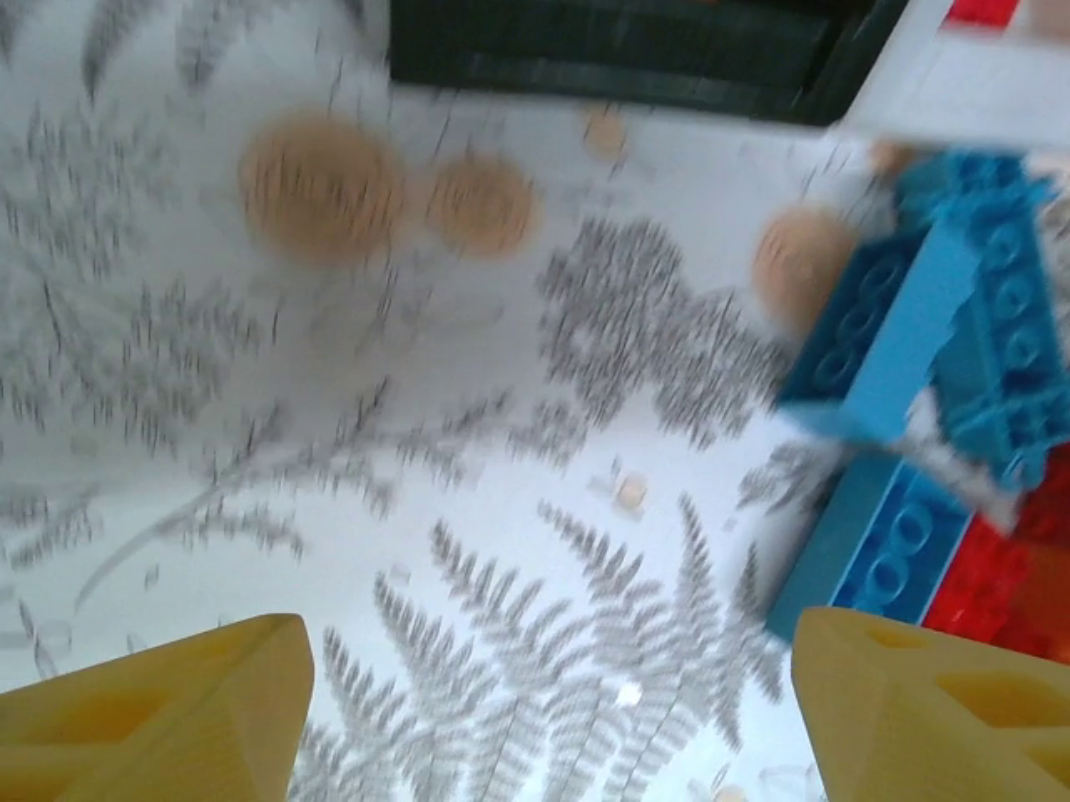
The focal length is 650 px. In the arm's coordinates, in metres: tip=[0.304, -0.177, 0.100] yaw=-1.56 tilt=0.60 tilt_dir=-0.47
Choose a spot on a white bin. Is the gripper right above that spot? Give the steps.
White bin: pixel (970, 84)
Going straight down, the gripper lands at: (456, 554)
Offset right in the picture ≈ 0.133 m
Offset up in the picture ≈ 0.124 m
Picture right, in the arm's axes = (cos(yaw), sin(yaw)) = (cos(-1.56), sin(-1.56)) = (0.011, -1.000)
Picture up, in the arm's axes = (-sin(yaw), cos(yaw)) = (1.000, 0.011)
Move = offset right · picture right + offset up · picture up = 0.133 · (0.011, -1.000) + 0.124 · (1.000, 0.011) = (0.125, -0.132) m
Target = tip + move = (0.304, -0.177) + (0.125, -0.132) = (0.429, -0.309) m
Distance to move = √(0.125² + (-0.132)²) = 0.182 m
Lined up (within 0.02 m)? 0.182 ≥ 0.02, so no
